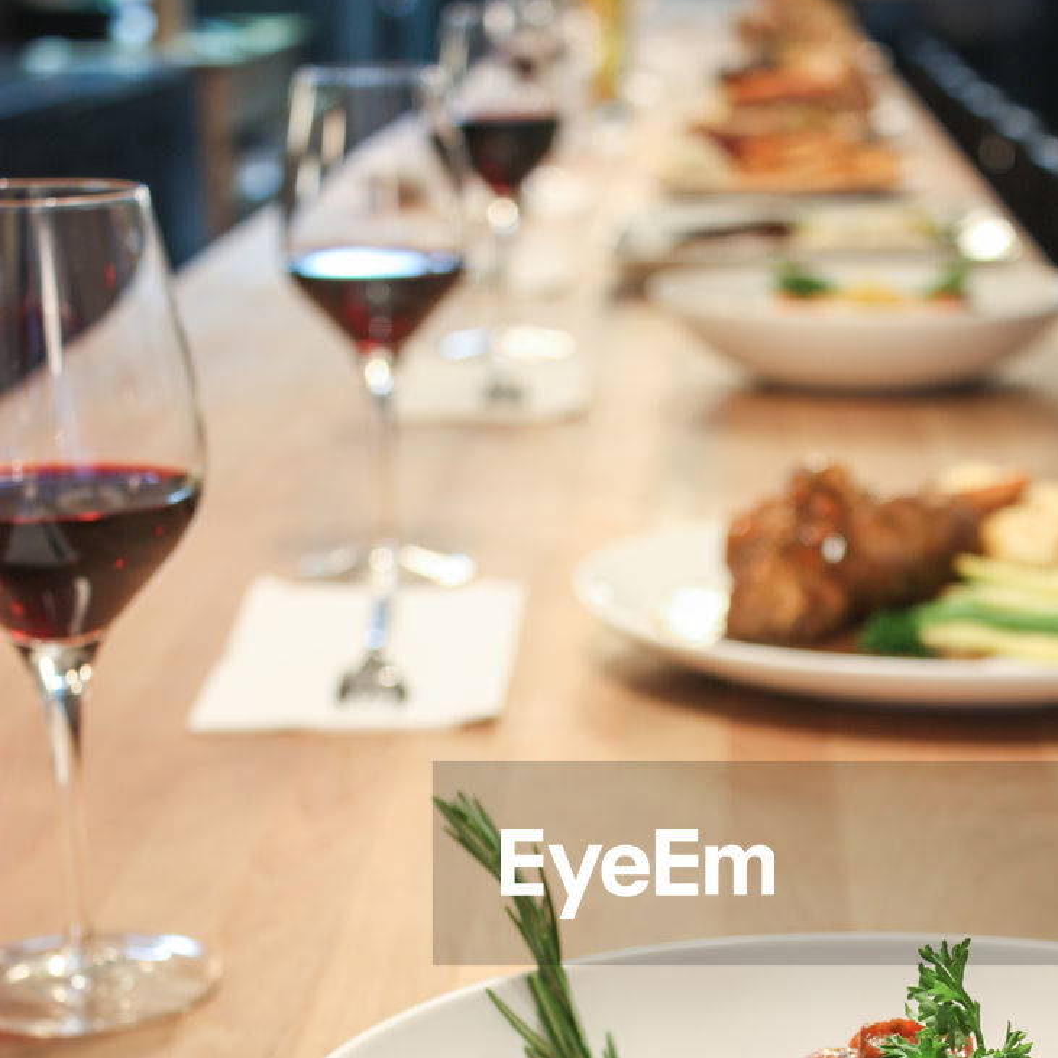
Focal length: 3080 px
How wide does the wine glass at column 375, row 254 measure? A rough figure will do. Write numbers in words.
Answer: Eight centimetres.
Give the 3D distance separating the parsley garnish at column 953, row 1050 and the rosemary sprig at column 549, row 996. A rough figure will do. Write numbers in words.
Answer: Fifteen centimetres.
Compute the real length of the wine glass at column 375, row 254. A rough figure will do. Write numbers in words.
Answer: Twenty-two centimetres.
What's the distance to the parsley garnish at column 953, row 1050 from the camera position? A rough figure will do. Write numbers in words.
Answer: Eighty-two centimetres.
